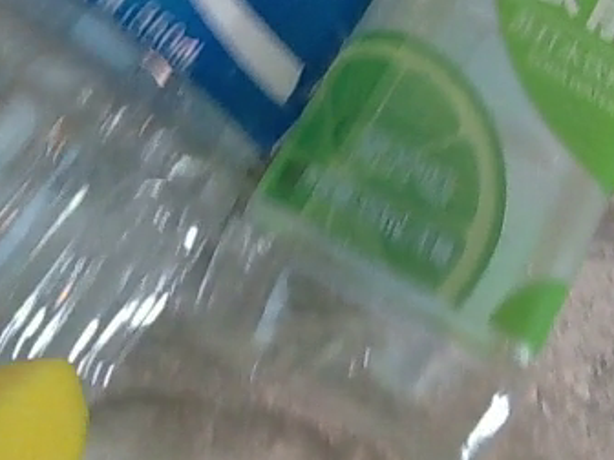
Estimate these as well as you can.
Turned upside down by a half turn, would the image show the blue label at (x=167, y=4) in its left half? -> no
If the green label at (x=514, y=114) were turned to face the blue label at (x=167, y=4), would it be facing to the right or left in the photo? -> left
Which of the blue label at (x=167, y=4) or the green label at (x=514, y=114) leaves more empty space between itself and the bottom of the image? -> the blue label
